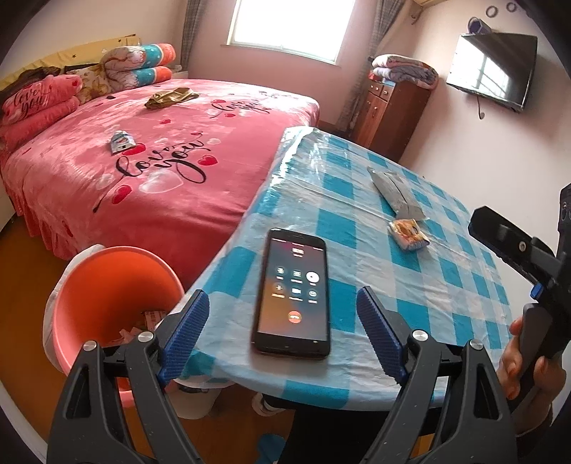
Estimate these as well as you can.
Checking: how far is point [401, 272] from my camera right now (centimeters)? Answer: 25.8 centimetres
Point [452, 214] is how far from the camera (centimeters)? Answer: 45.6 centimetres
Any idea how far point [401, 272] is from point [418, 129] (centimeters)? Answer: 168.0 centimetres
Compute the depth of point [123, 111] in camera coordinates. Measure in centimeters. Answer: 77.2 centimetres
Point [418, 129] — depth (centimeters)? Answer: 135.0 centimetres
Which has the larger depth value, point [247, 125] or point [225, 49]? Answer: Point [225, 49]
Say the depth of point [329, 215]. Measure in centimeters. Answer: 29.8 centimetres
